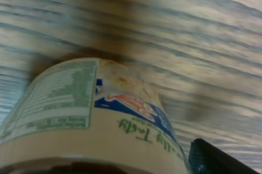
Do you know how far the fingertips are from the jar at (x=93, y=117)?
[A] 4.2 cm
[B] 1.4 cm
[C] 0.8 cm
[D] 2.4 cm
A
